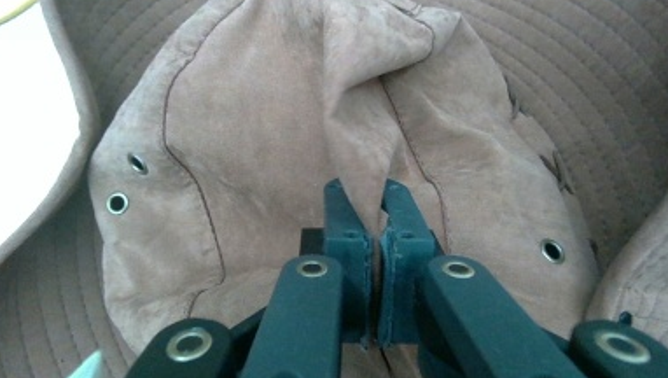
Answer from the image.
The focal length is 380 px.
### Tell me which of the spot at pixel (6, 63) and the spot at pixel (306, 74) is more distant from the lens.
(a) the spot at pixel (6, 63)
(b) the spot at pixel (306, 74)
(a)

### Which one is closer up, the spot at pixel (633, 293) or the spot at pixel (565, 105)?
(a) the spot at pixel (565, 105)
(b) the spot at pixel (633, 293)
(b)

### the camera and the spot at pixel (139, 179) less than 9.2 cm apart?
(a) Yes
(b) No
(b)

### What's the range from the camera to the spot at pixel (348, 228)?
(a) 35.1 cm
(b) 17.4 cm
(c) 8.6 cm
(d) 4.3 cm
(c)

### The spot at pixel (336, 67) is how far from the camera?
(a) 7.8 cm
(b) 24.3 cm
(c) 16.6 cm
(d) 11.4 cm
(d)

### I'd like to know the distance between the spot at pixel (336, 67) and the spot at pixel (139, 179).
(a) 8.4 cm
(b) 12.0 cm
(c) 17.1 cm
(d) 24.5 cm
(a)

